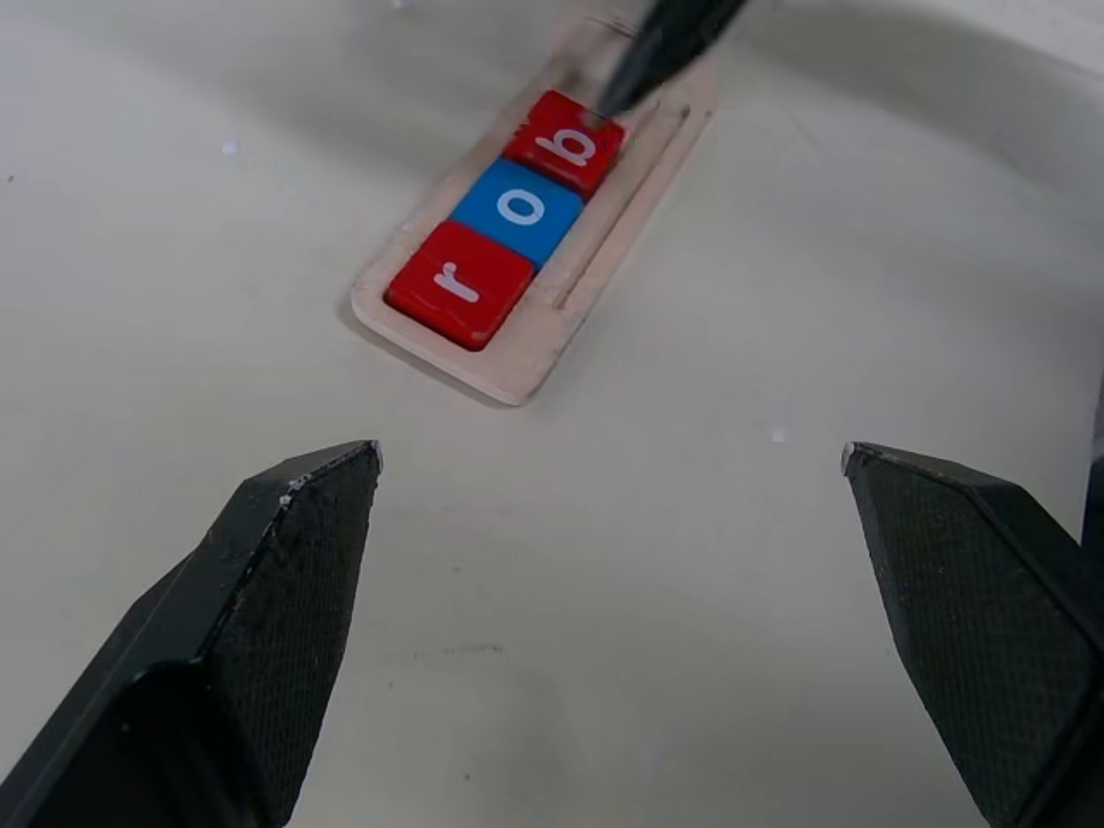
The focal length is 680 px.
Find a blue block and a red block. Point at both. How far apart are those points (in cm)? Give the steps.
Blue block: at (523, 211), depth ≈ 20.6 cm
Red block: at (461, 283), depth ≈ 19.1 cm
Gap in the image plane ≈ 3.0 cm
Depth gap = 20.6 - 19.1 = 1.5 cm
Straight-line distance = sqrt(gap in the image plane^2 + depth gap^2) = sqrt(3.0^2 + 1.5^2) = 3.4 cm
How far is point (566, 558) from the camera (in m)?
0.164
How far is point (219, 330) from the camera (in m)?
0.179
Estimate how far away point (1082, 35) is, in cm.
31.5
